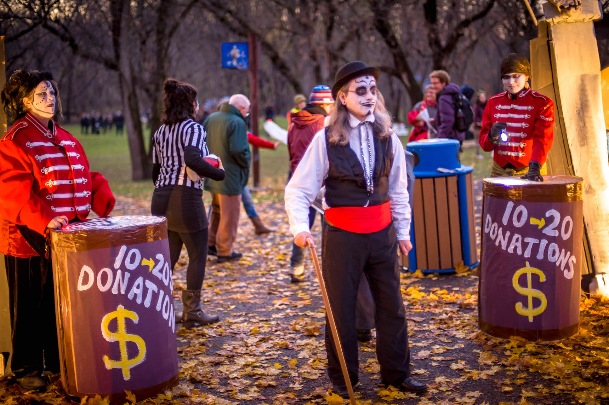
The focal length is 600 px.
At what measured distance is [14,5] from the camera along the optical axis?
7.22 metres

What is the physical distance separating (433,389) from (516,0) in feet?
43.2

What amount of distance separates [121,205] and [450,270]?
30.8 feet

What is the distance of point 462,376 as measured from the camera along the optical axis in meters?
4.15

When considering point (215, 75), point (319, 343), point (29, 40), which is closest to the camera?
point (319, 343)

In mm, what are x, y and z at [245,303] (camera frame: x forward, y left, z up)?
(6293, 616, -1058)

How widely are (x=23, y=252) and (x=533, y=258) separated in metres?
3.59

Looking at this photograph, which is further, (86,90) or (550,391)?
(86,90)

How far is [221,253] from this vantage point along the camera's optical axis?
8109mm

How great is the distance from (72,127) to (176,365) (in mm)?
59248

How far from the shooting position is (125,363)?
149 inches

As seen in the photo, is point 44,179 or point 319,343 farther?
point 319,343

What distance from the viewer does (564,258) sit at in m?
4.41

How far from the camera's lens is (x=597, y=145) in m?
5.47

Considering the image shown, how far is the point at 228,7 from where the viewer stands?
17.2m

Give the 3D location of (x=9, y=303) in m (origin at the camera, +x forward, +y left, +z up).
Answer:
(4.35, 2.13, -0.73)

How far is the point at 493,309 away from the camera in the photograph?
4648 millimetres

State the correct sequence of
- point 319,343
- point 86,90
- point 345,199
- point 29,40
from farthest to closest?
1. point 86,90
2. point 29,40
3. point 319,343
4. point 345,199

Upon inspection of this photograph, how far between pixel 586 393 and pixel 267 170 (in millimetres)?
17381

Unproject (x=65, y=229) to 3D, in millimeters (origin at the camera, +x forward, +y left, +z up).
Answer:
(3701, 1470, -168)

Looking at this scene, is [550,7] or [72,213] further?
[550,7]

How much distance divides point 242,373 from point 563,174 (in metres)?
3.08

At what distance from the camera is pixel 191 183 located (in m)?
5.21
